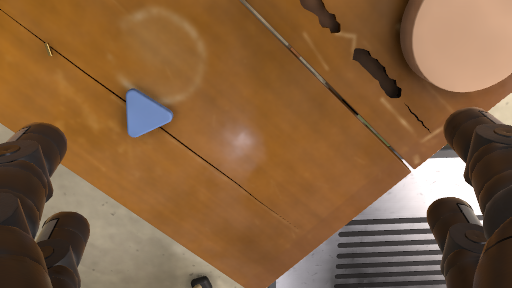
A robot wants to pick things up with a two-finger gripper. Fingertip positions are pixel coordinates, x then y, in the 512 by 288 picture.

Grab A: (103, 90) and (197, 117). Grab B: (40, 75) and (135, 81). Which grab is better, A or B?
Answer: A

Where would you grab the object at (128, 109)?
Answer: [[105, 117], [194, 109]]

